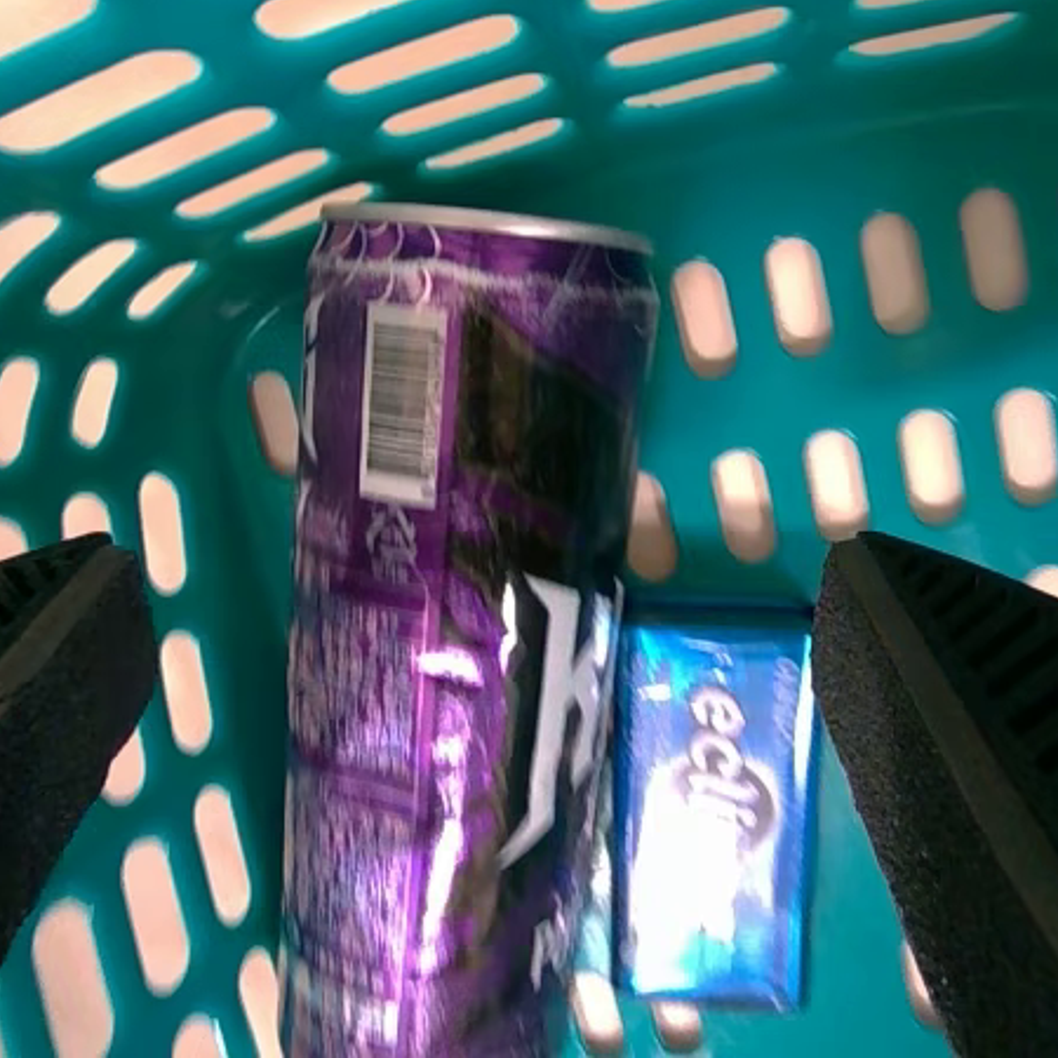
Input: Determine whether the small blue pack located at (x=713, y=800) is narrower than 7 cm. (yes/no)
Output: yes
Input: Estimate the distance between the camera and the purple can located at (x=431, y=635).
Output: 13.5 cm
